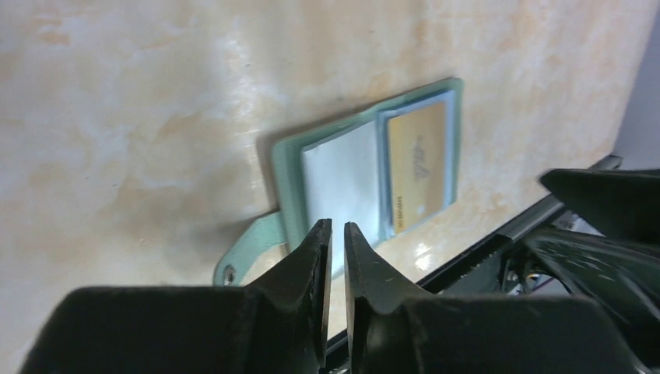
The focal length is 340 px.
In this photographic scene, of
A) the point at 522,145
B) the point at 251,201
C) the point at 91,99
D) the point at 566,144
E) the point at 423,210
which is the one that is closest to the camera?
the point at 91,99

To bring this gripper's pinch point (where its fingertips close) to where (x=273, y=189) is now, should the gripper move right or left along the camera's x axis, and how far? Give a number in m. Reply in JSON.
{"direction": "left", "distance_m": 0.033}

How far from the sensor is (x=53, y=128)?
0.117m

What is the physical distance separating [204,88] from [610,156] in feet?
2.387

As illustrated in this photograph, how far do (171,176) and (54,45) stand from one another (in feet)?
0.197

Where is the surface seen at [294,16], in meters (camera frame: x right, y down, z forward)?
(-0.019, -0.080, 0.158)

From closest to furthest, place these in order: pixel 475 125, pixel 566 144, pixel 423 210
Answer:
1. pixel 423 210
2. pixel 475 125
3. pixel 566 144

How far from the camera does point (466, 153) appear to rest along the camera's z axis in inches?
11.38

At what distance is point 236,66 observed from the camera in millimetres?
150

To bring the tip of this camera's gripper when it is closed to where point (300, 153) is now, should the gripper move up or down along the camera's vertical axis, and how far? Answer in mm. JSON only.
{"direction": "up", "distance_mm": 36}

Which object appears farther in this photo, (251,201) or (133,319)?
(251,201)

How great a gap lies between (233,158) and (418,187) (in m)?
0.136

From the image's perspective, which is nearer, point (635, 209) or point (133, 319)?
point (133, 319)

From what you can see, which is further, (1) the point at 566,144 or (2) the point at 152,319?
(1) the point at 566,144

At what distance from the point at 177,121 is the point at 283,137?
0.052 metres

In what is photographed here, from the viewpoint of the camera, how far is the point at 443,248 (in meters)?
0.319

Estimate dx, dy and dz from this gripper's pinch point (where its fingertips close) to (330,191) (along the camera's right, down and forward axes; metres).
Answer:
(-0.003, -0.017, 0.040)

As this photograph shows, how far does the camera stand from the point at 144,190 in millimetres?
142

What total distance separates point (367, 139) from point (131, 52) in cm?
12.4

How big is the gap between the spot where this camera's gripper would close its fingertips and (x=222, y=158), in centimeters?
6.4

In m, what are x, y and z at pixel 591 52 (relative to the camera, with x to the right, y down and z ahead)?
(0.298, -0.156, 0.387)

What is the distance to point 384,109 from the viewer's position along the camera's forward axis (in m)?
0.207

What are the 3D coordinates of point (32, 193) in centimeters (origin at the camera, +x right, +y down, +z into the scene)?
(-10.9, 0.2, 12.0)

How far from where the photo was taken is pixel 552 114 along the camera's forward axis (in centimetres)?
37.2

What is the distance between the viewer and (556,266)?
0.558 feet

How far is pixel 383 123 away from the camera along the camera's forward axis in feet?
0.677

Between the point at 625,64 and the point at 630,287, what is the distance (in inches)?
18.70
